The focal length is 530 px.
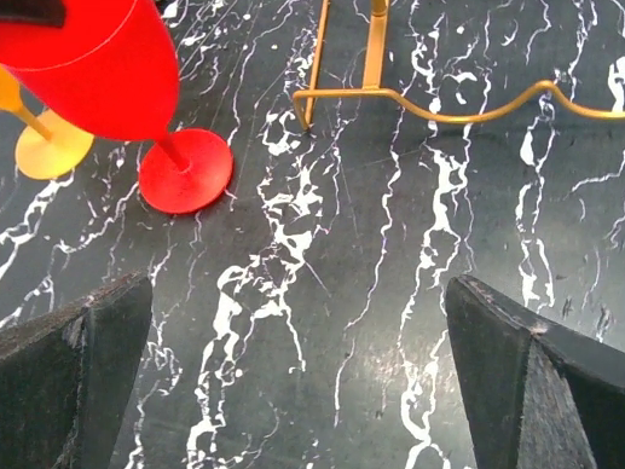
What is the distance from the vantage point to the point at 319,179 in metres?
0.39

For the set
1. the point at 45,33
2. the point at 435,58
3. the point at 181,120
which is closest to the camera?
the point at 45,33

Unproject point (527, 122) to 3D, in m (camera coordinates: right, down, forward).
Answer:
(0.155, -0.080, 0.371)

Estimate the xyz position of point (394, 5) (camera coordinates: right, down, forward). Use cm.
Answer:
(7.0, -19.5, 44.0)

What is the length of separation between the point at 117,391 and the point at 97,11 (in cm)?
25.7

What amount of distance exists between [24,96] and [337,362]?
0.38 metres

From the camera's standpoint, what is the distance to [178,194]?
399mm

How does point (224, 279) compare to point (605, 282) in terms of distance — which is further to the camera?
point (224, 279)

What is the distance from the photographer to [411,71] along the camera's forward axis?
409 mm

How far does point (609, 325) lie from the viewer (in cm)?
30.7

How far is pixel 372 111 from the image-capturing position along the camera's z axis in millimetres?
402

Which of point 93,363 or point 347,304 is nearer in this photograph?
point 93,363

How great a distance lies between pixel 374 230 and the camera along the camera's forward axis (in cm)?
36.3

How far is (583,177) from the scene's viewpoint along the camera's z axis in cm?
34.6

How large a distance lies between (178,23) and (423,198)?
29.1 cm

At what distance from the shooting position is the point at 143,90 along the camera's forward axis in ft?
0.92

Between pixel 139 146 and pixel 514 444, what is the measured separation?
0.40 metres

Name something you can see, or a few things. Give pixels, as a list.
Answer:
- wine glass rack (487, 116)
- red wine glass (100, 50)
